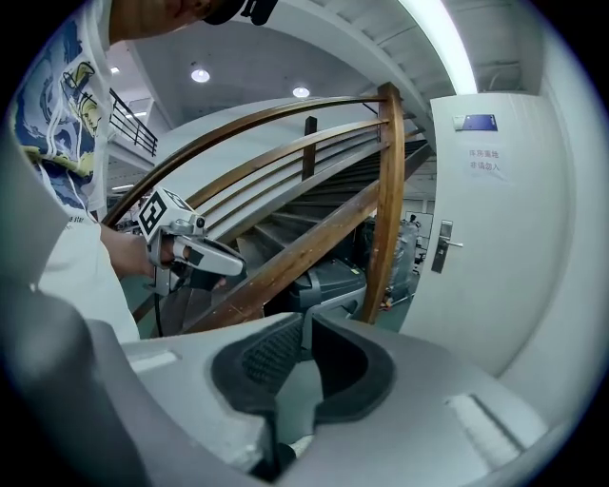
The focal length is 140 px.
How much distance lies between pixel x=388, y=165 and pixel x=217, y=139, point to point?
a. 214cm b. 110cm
b
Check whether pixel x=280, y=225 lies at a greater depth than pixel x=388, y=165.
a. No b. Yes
b
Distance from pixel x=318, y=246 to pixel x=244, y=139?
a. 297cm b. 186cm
b
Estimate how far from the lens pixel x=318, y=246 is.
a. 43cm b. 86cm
b
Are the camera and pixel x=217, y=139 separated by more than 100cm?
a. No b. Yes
a
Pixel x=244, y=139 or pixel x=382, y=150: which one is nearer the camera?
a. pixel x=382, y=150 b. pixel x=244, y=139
a
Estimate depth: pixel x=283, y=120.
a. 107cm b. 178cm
b
